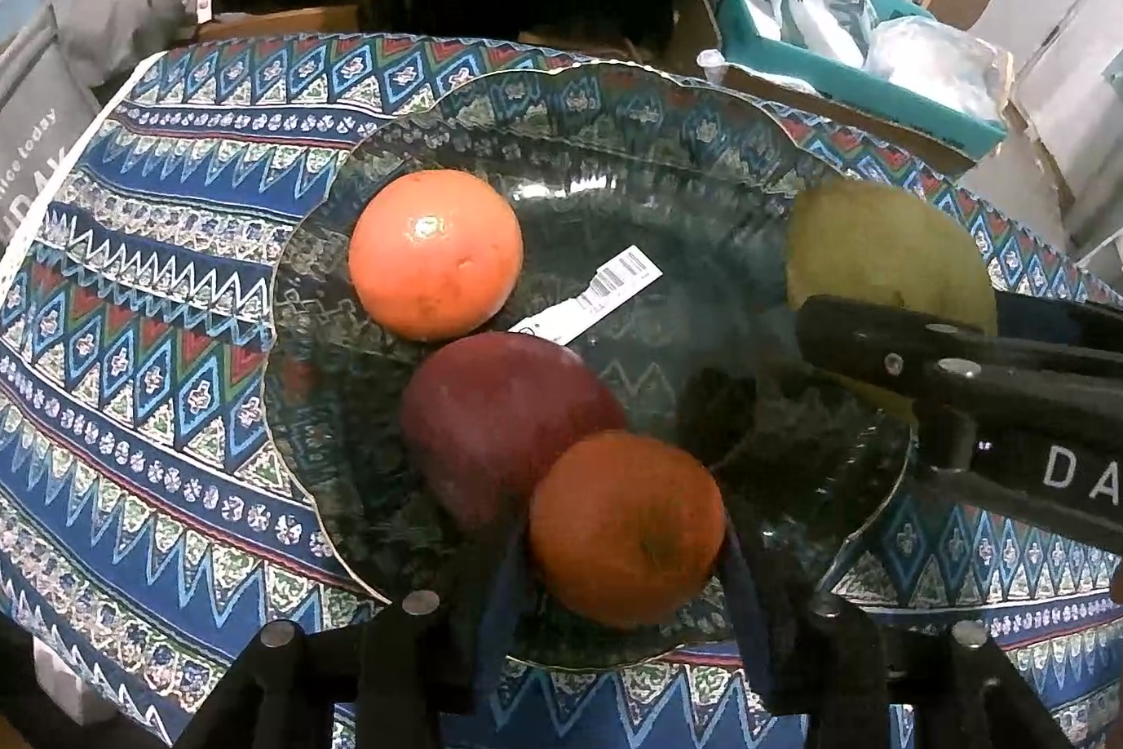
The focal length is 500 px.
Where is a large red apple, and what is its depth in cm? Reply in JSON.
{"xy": [494, 407], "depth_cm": 13.0}
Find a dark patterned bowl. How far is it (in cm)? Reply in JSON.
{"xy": [607, 157], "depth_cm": 23.7}
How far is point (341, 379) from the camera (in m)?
0.170
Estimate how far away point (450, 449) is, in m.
0.128
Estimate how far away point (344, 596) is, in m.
0.152
